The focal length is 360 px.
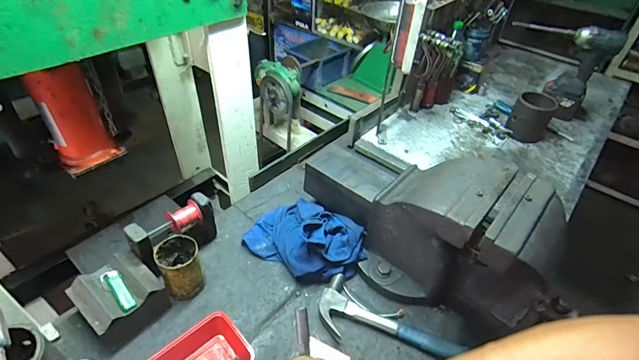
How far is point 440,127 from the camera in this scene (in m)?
1.17

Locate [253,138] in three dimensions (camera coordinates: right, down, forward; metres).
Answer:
(-0.189, -0.119, 1.021)

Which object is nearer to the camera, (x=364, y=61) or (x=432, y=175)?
(x=432, y=175)

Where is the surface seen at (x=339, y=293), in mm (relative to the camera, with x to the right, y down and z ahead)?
(40, 228, 713)

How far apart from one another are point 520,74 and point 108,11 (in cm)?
150.5

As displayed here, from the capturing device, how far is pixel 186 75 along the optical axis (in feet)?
3.55

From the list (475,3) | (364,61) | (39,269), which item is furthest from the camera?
(364,61)

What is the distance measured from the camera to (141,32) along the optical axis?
633 millimetres

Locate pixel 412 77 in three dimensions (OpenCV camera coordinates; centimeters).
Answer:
(29.8, -32.8, 113.3)

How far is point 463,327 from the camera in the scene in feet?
2.31

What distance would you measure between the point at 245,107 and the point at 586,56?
44.17 inches

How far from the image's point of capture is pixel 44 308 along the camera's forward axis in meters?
1.09

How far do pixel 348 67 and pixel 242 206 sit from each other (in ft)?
2.98

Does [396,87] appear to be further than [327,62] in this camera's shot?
No

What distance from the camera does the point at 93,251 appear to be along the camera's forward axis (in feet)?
3.15

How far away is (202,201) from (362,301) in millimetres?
392

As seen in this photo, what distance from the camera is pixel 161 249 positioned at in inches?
26.67

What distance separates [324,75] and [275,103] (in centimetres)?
40.3

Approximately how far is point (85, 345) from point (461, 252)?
2.264ft

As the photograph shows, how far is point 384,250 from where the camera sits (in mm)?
754

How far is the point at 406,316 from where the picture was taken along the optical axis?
0.72m

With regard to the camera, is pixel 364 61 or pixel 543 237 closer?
pixel 543 237

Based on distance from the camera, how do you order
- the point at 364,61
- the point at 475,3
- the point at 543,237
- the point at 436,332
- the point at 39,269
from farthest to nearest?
the point at 364,61 → the point at 475,3 → the point at 39,269 → the point at 436,332 → the point at 543,237
